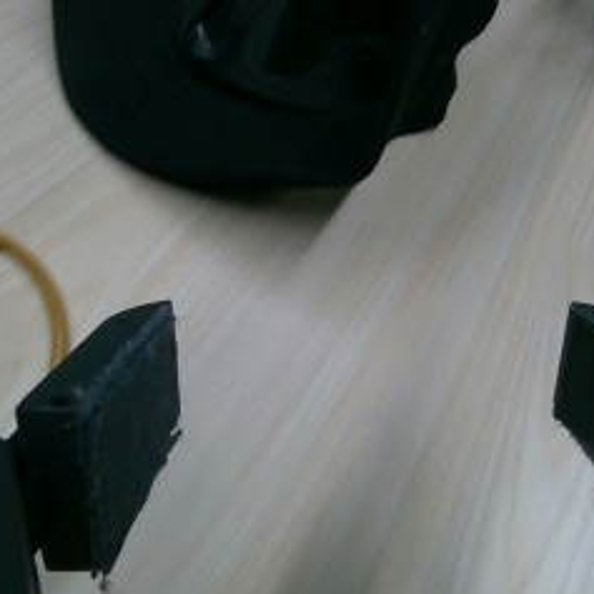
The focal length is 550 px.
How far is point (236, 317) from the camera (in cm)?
19.8
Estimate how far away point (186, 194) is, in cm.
23.5
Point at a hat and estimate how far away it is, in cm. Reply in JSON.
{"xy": [236, 93], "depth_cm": 27.0}
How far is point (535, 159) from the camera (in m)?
0.26
